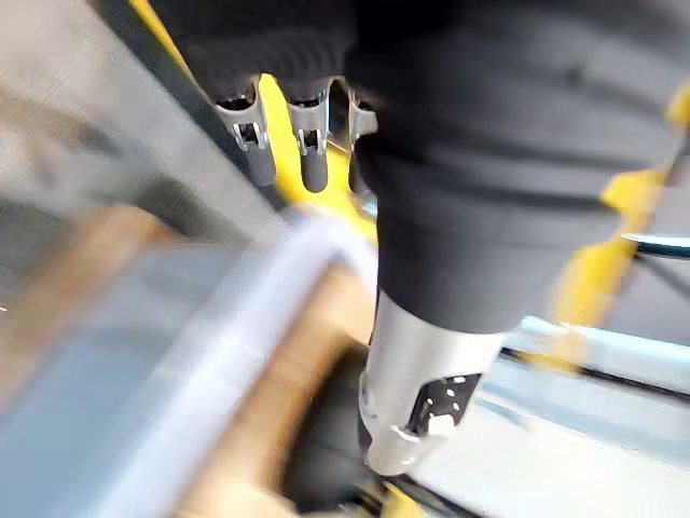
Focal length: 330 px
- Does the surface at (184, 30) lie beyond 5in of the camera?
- no
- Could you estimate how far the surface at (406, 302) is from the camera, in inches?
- about 3.2in
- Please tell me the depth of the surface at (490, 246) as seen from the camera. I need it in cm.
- about 6.2cm
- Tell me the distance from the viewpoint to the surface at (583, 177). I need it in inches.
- about 2.2in
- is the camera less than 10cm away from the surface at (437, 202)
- yes
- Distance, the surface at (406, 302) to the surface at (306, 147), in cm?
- about 10.7cm
